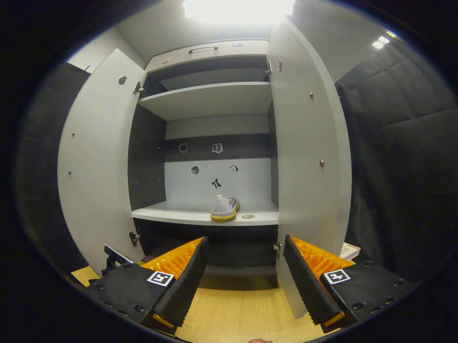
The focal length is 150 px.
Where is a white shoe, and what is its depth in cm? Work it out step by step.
Position in the image: (226, 205)
Endpoints: (212, 206), (236, 210)
Apparent size = √((236 - 212)² + (210 - 206)²) = 24 px
Actual size ≈ 6.4 cm
Distance = focal length · actual size / apparent size = 150 · 6.4 / 24 = 40.0 cm
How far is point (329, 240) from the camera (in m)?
0.13
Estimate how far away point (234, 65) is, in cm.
45.3
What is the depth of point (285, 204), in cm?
32.1
